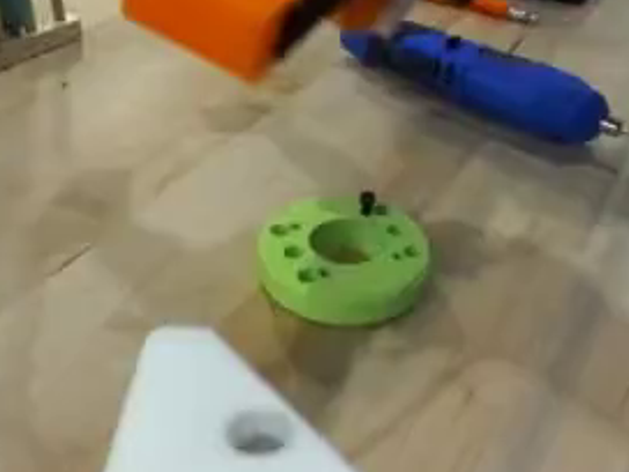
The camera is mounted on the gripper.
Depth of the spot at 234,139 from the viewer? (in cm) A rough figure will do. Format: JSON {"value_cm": 54}
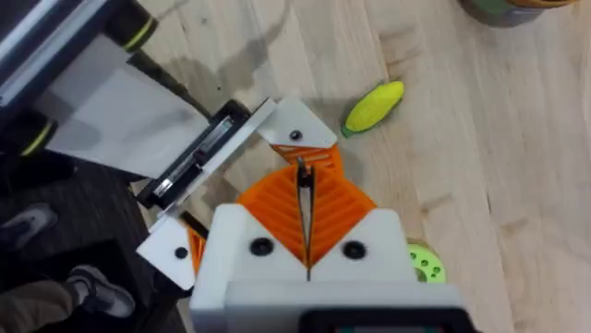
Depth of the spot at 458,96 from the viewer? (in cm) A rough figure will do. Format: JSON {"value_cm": 43}
